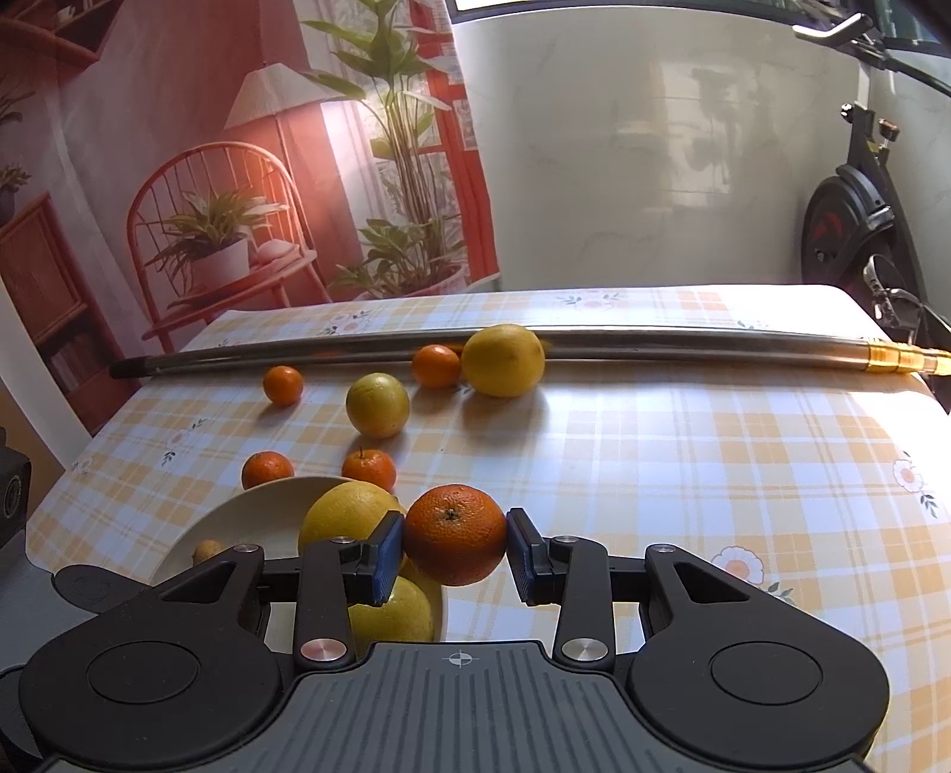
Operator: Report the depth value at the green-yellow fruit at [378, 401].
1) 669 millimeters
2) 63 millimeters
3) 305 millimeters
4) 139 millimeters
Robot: 3)
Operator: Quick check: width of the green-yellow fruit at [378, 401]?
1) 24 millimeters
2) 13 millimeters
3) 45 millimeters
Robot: 3)
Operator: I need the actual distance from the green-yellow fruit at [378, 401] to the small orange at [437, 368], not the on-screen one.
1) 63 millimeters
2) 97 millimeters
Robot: 1)
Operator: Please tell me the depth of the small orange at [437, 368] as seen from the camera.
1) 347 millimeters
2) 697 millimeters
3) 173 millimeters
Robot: 1)
